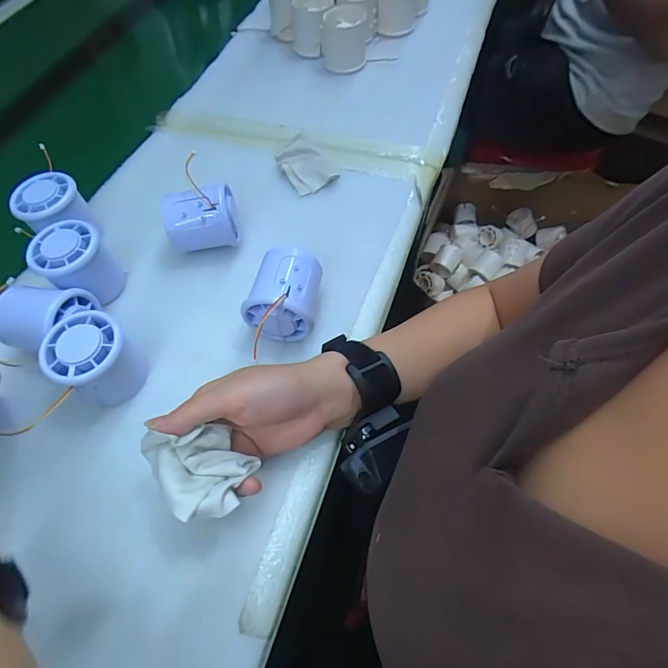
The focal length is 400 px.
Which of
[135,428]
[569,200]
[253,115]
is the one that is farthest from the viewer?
[569,200]

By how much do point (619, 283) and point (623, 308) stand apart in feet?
0.043

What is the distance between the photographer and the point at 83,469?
0.280 meters

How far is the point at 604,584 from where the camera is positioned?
0.120 metres

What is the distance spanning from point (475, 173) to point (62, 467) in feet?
2.951

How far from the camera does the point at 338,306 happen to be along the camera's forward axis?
343mm

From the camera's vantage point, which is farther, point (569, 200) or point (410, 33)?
point (569, 200)

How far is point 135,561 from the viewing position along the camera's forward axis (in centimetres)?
25.6

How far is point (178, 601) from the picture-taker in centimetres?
24.6

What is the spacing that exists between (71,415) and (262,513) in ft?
0.537

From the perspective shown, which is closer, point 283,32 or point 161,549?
point 161,549

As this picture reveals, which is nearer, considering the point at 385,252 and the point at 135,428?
the point at 135,428

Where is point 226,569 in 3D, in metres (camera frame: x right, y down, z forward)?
(-0.069, 0.149, 0.253)

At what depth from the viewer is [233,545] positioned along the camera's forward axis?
258mm

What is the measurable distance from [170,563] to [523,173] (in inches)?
37.38

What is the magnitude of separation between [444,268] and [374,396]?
68.2cm

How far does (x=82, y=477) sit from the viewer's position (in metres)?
0.277

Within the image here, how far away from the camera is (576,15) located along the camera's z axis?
0.790 metres

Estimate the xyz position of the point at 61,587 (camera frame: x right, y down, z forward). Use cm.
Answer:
(-17.2, 15.9, 24.4)

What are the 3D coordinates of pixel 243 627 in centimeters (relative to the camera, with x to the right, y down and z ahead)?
(-5.5, 17.5, 23.9)

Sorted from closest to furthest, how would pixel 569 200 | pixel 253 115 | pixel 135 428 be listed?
pixel 135 428 < pixel 253 115 < pixel 569 200

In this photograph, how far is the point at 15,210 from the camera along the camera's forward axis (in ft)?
1.073

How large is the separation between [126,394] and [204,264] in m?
0.134
